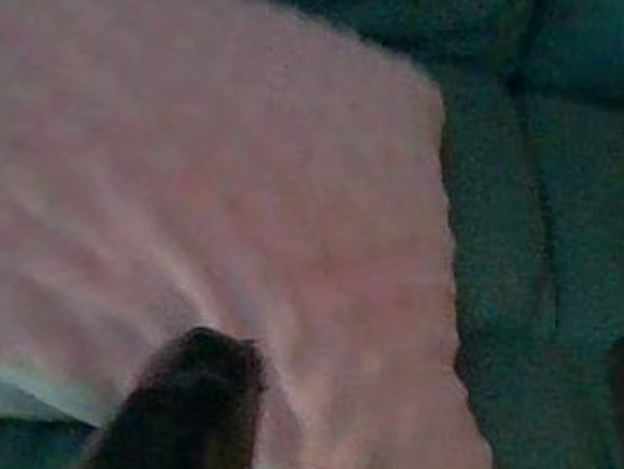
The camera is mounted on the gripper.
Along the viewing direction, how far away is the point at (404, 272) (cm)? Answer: Approximately 24.3 centimetres.
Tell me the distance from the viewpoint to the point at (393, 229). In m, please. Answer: Approximately 0.256 metres.
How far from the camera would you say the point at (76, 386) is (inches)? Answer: Approximately 7.6 inches.
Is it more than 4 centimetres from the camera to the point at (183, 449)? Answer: Yep.
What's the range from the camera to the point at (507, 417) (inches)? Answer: Approximately 10.6 inches.
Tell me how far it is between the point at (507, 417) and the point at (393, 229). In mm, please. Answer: Approximately 85 millimetres.
